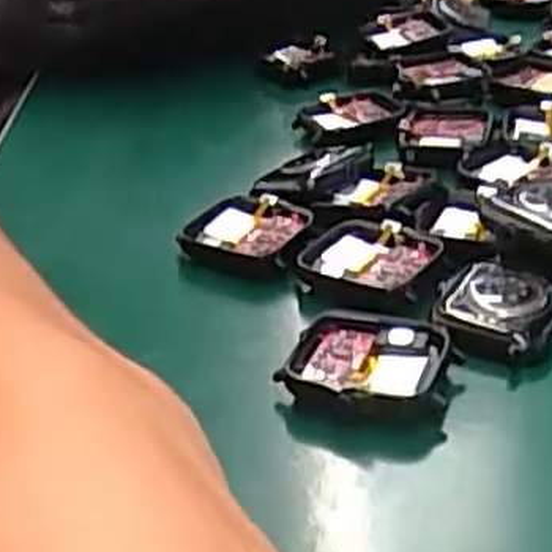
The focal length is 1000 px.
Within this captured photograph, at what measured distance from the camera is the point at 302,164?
391mm

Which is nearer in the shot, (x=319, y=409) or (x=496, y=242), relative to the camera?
(x=319, y=409)

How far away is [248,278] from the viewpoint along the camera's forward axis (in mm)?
345

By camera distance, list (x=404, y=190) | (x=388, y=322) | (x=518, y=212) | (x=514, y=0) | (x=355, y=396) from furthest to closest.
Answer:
(x=514, y=0) > (x=404, y=190) > (x=518, y=212) > (x=388, y=322) > (x=355, y=396)

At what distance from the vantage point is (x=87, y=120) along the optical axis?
0.522 metres

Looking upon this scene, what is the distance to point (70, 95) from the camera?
54.2 centimetres

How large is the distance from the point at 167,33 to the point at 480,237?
0.257 m

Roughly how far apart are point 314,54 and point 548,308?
26.9cm

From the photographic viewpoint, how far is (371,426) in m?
0.273

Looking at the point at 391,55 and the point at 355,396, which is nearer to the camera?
the point at 355,396

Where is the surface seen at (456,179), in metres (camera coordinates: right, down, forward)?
(0.068, -0.037, 0.378)

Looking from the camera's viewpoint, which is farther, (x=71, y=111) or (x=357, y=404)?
(x=71, y=111)

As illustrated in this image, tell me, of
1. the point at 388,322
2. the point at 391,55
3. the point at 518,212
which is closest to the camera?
the point at 388,322

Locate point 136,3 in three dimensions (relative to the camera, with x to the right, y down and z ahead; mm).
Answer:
(-74, -144, 522)

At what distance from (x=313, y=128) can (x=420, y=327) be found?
0.572ft

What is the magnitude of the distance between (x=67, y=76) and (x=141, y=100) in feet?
0.183

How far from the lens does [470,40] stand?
51.2 cm

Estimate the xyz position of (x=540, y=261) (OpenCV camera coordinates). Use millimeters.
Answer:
(83, -5, 318)

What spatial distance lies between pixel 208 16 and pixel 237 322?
23.1 centimetres

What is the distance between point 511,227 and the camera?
0.326 meters

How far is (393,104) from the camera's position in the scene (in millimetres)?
452

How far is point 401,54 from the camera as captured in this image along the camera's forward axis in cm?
49.6

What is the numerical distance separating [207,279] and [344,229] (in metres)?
0.052
